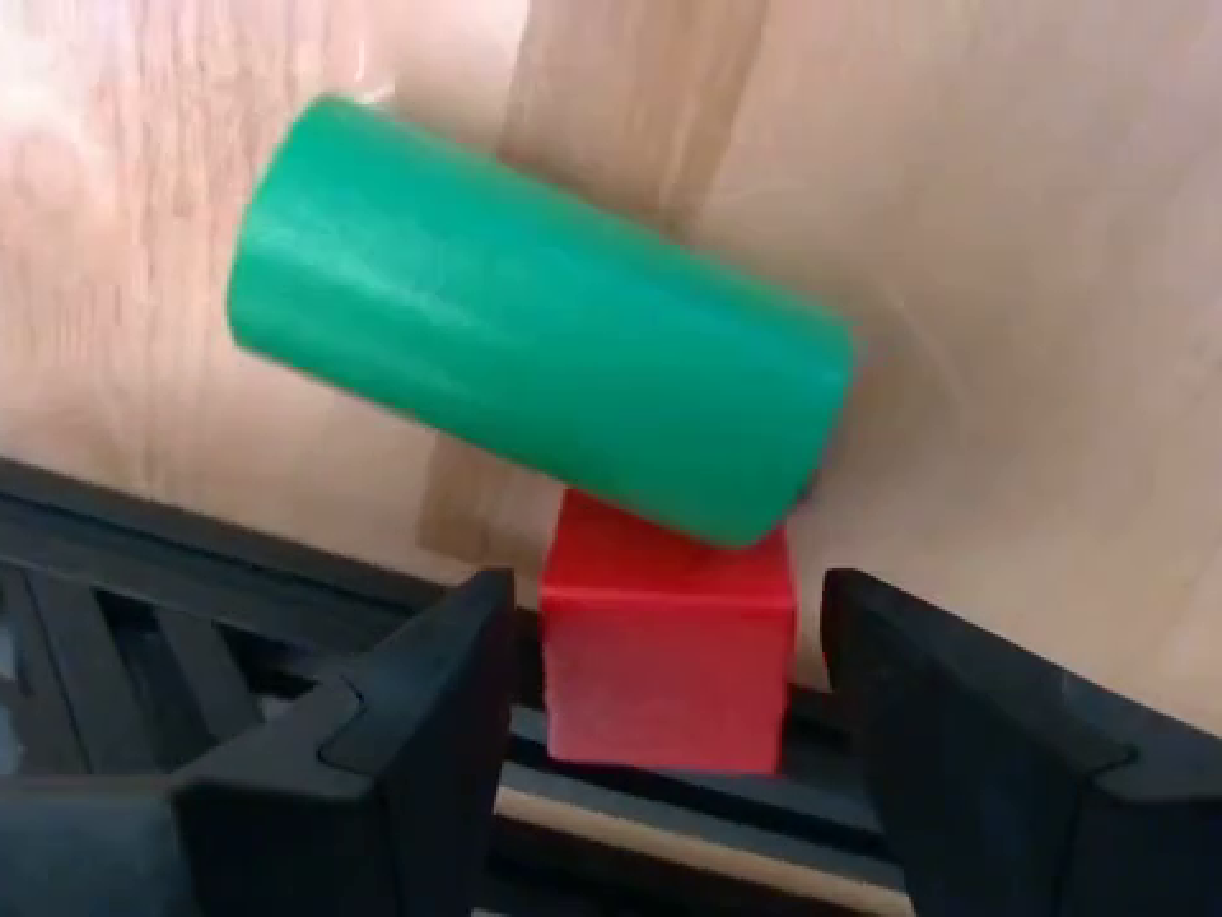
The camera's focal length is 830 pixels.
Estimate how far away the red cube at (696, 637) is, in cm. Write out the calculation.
Real size ≈ 2.9 cm
Opposite edges: (541, 623), (795, 646)
Apparent size = √((795 − 541)² + (646 − 623)²) = 255 px
Depth = focal length × real size / apparent size = 830 × 2.9 / 255 = 9.4 cm
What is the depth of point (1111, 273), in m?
0.097
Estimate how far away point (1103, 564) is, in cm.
11.9
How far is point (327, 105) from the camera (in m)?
0.080
